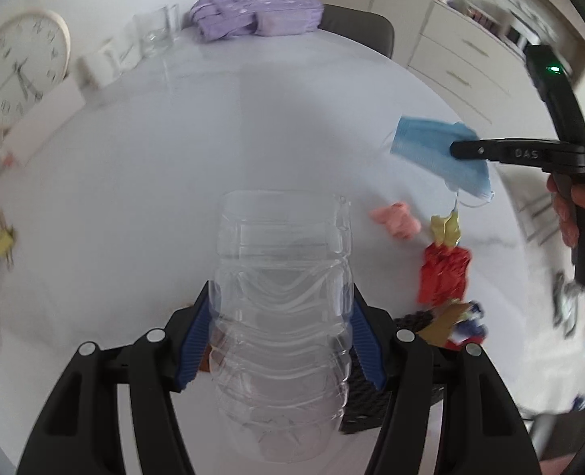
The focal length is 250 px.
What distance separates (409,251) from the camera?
0.848 feet

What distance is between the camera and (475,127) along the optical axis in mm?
1393

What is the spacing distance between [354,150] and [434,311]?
224 millimetres

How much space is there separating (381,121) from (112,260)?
420mm

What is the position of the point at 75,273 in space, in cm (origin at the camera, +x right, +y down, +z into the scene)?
(-24.4, 4.4, 19.7)

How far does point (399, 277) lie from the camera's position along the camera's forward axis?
0.245 metres

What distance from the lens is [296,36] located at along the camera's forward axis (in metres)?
0.465

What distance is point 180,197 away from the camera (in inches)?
9.91

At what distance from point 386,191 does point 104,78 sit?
574mm

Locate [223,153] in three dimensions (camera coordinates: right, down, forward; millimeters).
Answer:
(-84, -102, 282)

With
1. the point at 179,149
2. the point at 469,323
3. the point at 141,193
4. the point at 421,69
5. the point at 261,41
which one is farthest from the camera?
the point at 421,69

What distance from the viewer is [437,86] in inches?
52.96

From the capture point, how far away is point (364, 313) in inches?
3.72

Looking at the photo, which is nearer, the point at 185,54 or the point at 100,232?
the point at 100,232

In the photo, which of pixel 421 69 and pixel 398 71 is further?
pixel 421 69

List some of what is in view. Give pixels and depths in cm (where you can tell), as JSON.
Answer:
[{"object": "black mesh sleeve", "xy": [368, 405]}, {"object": "wall clock", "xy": [15, 72]}, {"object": "yellow scrap", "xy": [446, 229], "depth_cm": 25.6}, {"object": "pink paper wad", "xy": [398, 221], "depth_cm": 25.7}, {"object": "white round table", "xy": [163, 169], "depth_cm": 26.4}, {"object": "red crumpled paper", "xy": [444, 275], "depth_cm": 21.5}]

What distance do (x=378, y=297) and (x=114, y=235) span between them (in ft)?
0.954

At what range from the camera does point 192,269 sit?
0.223 meters
